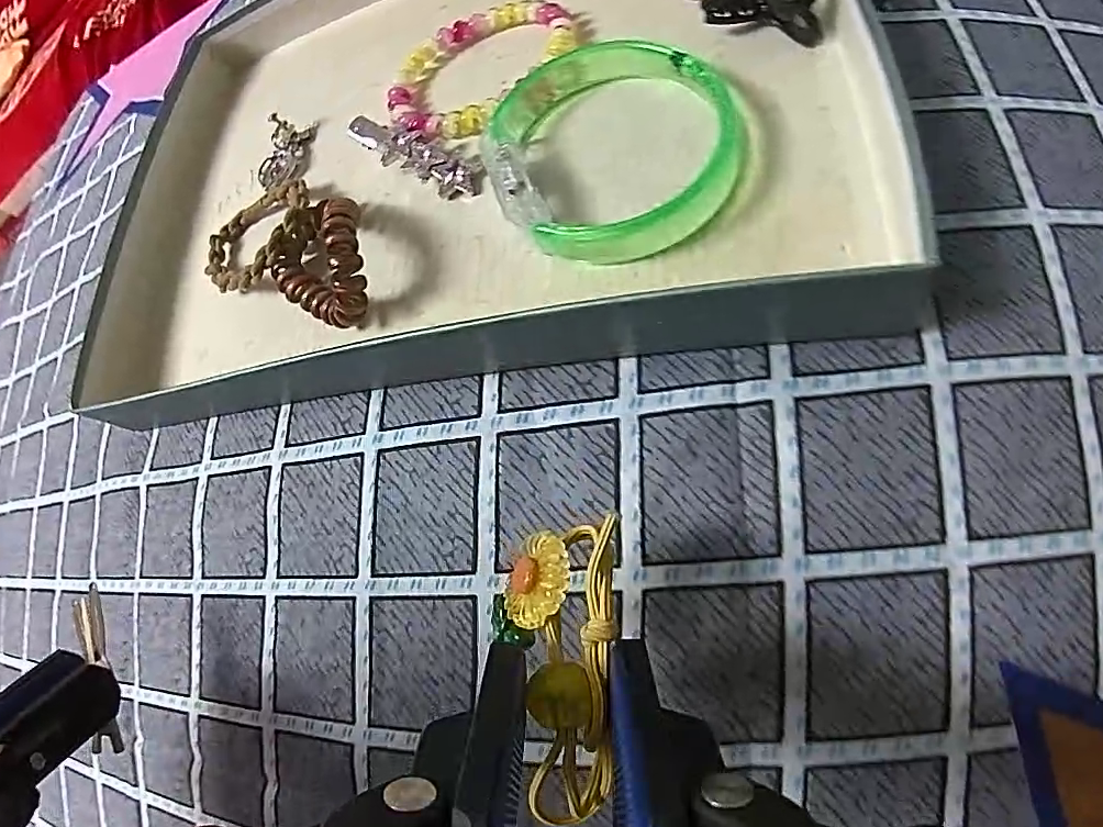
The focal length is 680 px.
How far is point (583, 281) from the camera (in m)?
0.178
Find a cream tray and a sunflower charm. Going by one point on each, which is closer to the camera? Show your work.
Cream tray: pixel (820, 248), depth ≈ 15.7 cm
Sunflower charm: pixel (538, 570), depth ≈ 12.8 cm
Compare the depths: 12.8 < 15.7
Closer: sunflower charm
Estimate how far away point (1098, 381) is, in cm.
12.6
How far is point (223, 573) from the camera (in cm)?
21.0
